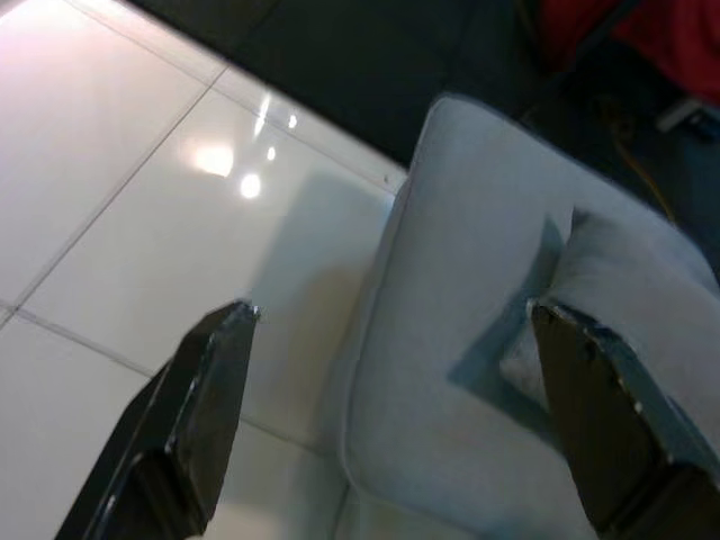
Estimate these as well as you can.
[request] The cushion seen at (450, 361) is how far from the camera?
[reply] approximately 48.1 centimeters
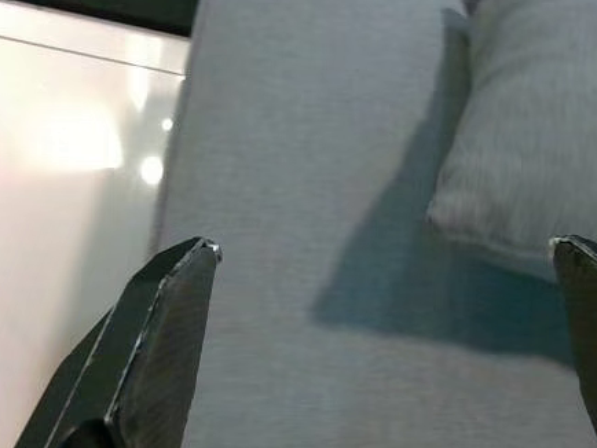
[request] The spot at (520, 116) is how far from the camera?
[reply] approximately 27.3 centimeters
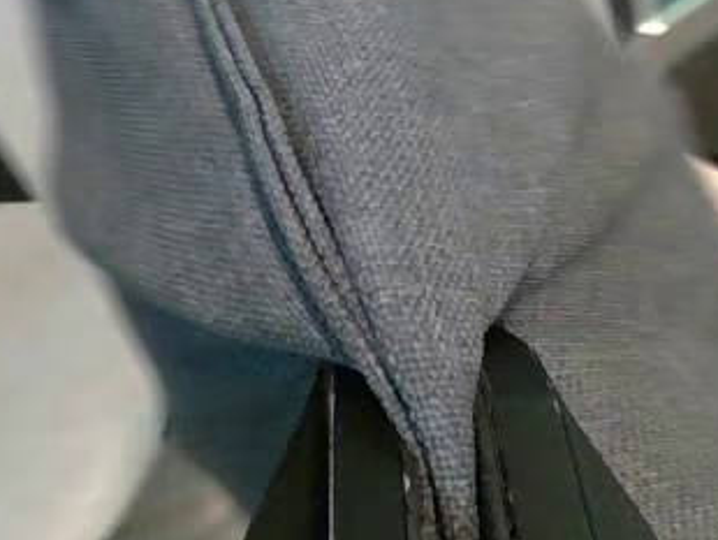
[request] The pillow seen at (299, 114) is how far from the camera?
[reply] approximately 10.0 centimeters
